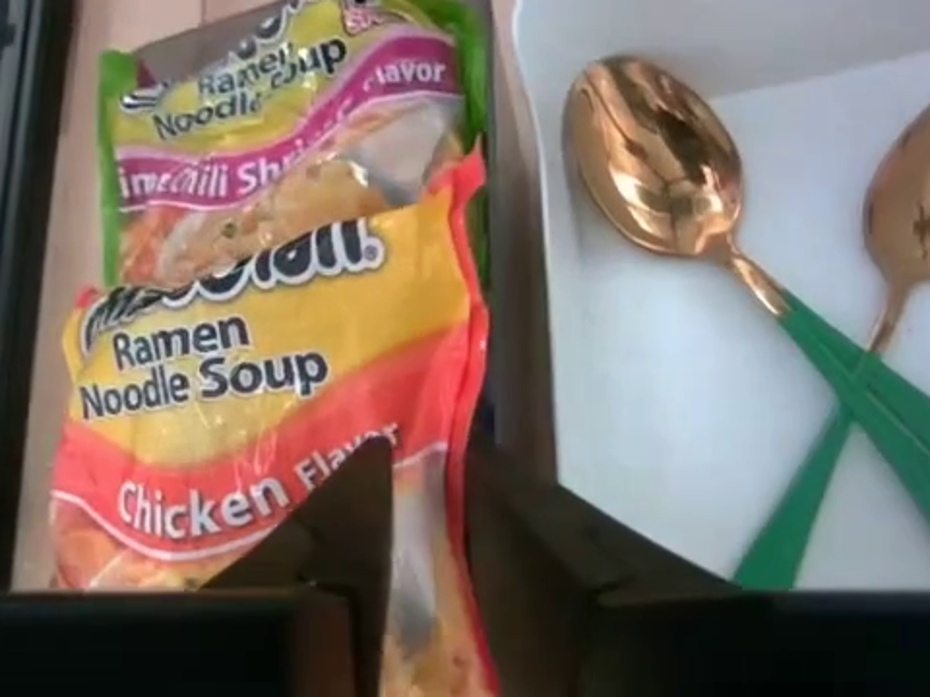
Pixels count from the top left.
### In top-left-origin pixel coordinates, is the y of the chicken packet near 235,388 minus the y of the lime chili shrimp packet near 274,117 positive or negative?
positive

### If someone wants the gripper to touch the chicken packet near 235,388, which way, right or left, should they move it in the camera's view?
left

